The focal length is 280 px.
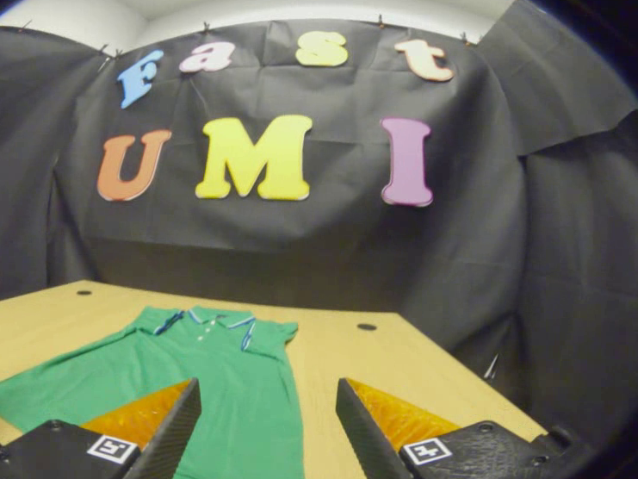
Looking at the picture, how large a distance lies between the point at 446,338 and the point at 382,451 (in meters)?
0.842

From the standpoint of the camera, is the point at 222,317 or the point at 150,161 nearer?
the point at 222,317

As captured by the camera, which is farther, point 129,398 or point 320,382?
point 320,382

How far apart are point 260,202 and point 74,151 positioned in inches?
33.65

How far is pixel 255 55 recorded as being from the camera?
848 millimetres

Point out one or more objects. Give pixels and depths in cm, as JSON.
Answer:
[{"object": "table", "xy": [374, 368], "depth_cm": 45.0}]

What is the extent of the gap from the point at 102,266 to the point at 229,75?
946mm

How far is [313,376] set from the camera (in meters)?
0.411

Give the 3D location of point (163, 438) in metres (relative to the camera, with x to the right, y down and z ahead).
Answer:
(-0.055, 0.086, 0.065)

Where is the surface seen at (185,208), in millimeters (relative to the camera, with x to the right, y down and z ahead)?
(-409, -116, 780)

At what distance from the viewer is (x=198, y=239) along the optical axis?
77.1cm

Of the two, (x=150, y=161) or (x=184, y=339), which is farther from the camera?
(x=150, y=161)

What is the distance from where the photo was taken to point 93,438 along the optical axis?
0.042 metres

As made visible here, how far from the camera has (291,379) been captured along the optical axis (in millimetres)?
384

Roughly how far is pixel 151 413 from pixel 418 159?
0.864 meters

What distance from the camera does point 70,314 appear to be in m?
0.439

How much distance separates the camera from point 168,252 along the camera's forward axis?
0.769 meters

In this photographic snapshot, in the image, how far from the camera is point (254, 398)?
317 millimetres
